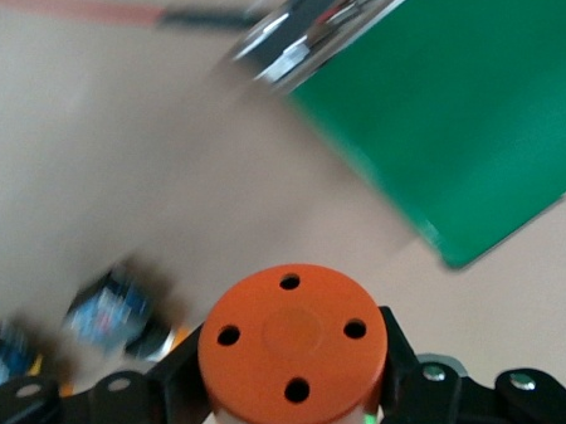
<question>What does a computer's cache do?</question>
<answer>It keeps recently or often used data close at hand so it can be reached faster.</answer>
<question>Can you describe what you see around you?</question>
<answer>I'm looking at a pale surface with a green board that has a metal clip at one end, in the upper right. An orange round part with four dark holes and some black pieces with screws sit along the bottom edge. There are also blurry dark and blue objects at the lower left, and a blurry reddish and dark strip near the top.</answer>
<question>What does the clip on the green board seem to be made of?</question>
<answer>Shiny metal</answer>
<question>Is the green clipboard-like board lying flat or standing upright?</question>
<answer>It looks to be lying flat on the pale surface.</answer>
